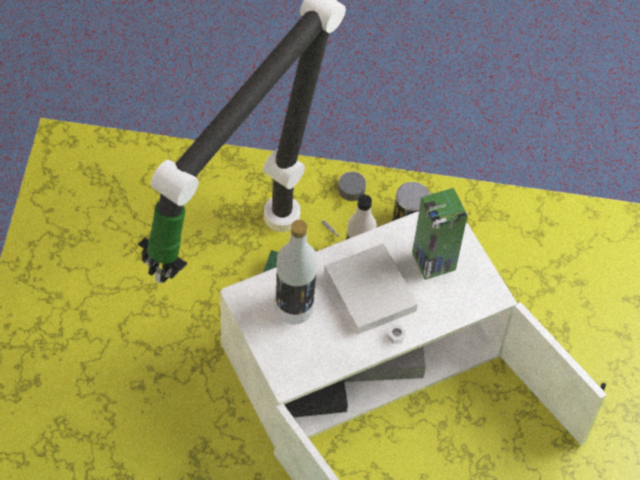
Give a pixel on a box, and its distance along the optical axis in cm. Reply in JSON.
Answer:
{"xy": [439, 233], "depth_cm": 324.0}

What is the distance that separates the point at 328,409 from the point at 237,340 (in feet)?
0.782

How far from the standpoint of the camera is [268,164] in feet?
11.563

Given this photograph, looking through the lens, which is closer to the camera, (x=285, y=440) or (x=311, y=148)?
(x=285, y=440)

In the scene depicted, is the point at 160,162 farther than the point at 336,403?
Yes

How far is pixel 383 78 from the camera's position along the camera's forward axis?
4.962 metres

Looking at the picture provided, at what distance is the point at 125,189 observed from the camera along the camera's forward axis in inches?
146.71

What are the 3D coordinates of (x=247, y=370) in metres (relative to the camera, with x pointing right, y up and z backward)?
(-0.145, -0.261, -3.386)

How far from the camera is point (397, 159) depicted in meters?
4.813

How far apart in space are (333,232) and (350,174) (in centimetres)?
14.4

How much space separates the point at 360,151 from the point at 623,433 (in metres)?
1.585

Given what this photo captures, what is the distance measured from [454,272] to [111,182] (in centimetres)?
82.6

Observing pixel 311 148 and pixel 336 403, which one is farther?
pixel 311 148

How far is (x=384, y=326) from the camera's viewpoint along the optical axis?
3.323 metres

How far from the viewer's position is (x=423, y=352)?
3475 millimetres

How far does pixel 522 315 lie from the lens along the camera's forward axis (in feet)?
11.008

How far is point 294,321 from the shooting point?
330.5 cm

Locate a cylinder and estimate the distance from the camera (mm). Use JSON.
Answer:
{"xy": [351, 186], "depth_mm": 3722}

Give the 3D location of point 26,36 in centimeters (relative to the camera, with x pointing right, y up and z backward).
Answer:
(-86.3, 59.8, -498.8)
